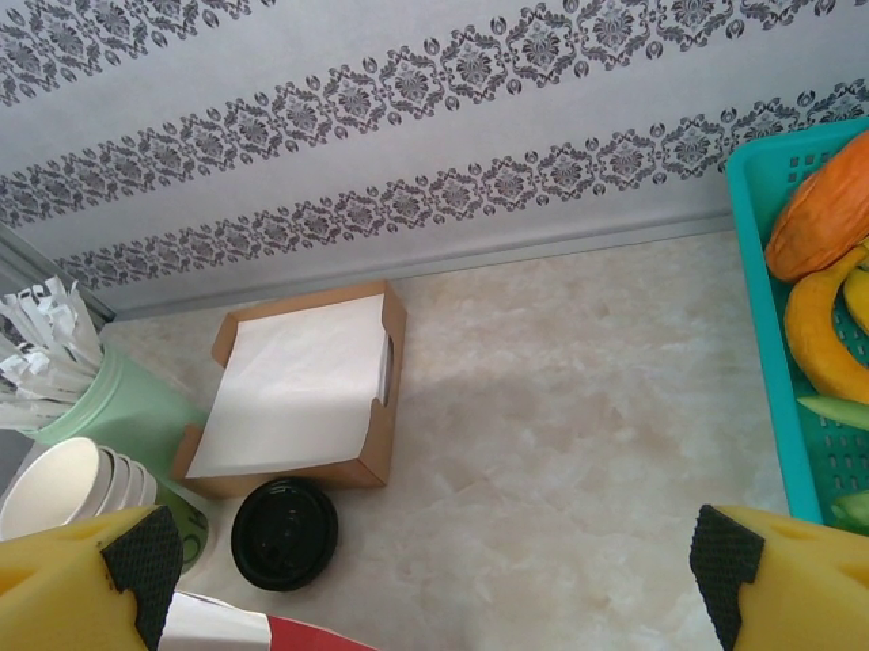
> How much does the wrist need to advance for the fingertips to be even with the brown cardboard carrier near (x=367, y=471)? Tell me briefly.
29.3 cm along the approach axis.
> left/right distance from the fingertips to the brown cardboard carrier near (x=367, y=471)
Tell me briefly.
About 5.8 cm left, I think.
